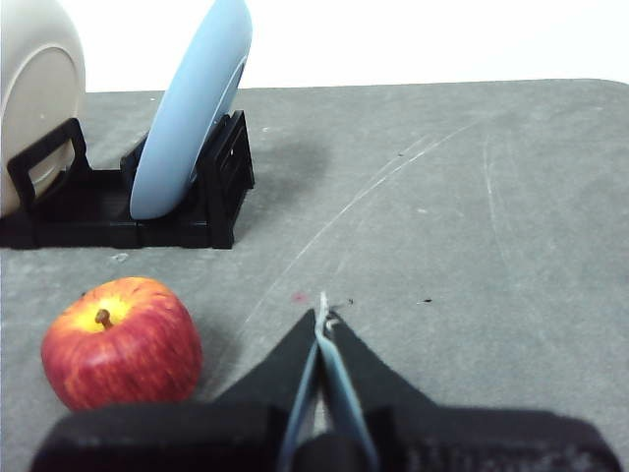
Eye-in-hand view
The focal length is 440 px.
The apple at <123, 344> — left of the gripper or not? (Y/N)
Y
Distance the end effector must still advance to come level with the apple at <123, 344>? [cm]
5.6 centimeters or so.
